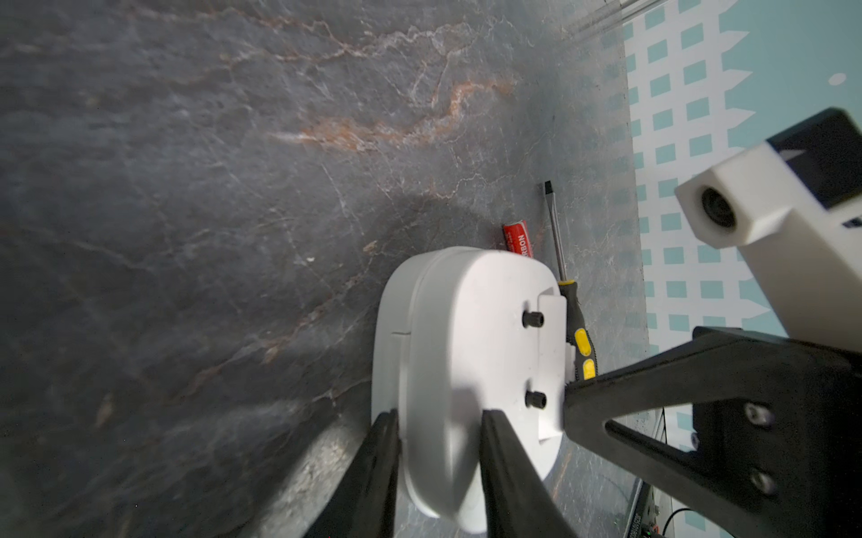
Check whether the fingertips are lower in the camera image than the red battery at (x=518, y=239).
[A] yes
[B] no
[A] yes

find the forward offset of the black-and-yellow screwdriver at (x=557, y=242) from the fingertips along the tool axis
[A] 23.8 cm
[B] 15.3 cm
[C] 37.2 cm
[B] 15.3 cm

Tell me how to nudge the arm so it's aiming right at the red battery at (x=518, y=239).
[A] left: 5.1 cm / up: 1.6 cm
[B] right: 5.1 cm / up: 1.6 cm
[B] right: 5.1 cm / up: 1.6 cm

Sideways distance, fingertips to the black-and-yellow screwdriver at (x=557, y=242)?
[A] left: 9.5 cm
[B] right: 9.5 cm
[B] right: 9.5 cm

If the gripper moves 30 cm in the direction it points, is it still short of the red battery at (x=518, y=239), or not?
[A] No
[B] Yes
[A] No

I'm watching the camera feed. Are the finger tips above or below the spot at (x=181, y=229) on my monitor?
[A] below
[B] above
[A] below

